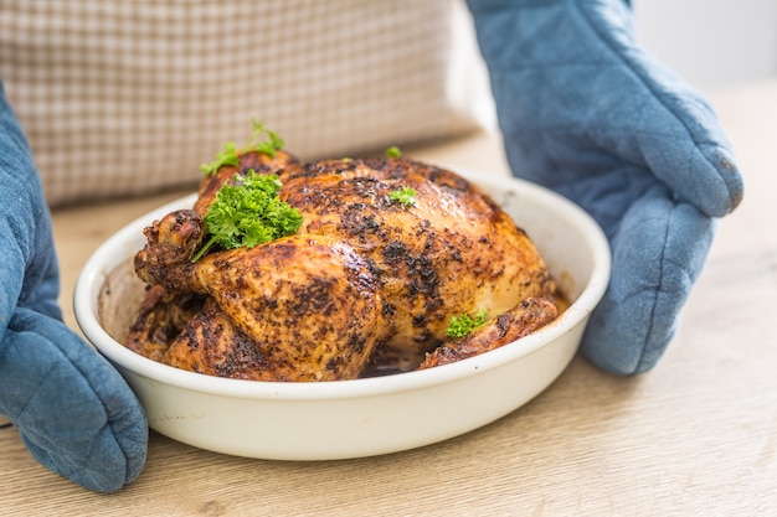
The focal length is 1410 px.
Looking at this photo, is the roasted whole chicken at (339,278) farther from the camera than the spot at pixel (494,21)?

No

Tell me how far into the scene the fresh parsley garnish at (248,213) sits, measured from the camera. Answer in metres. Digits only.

0.748

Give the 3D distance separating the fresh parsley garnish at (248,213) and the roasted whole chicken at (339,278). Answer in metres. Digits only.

0.064

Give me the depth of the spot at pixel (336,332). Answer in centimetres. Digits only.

72.3

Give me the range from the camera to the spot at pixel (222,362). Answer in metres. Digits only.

0.733

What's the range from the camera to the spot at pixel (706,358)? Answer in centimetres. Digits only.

85.3

